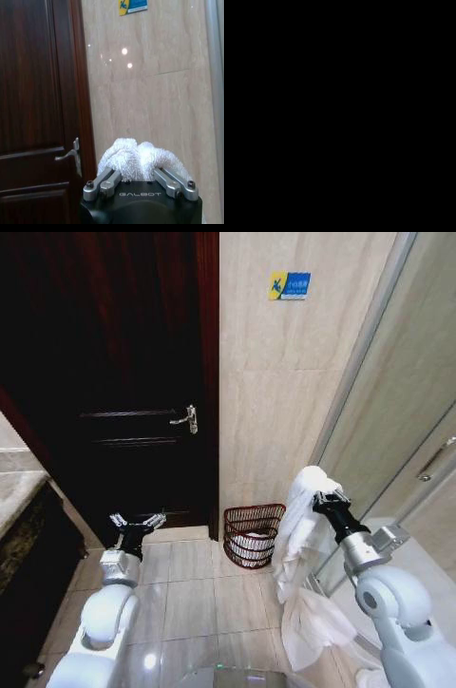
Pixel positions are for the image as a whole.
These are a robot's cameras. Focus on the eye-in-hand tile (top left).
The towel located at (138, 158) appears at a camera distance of 15.4 cm.
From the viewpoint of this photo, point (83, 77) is 64.6 cm away.
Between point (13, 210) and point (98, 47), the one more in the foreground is point (98, 47).
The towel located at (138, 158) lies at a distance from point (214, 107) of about 54.0 cm.
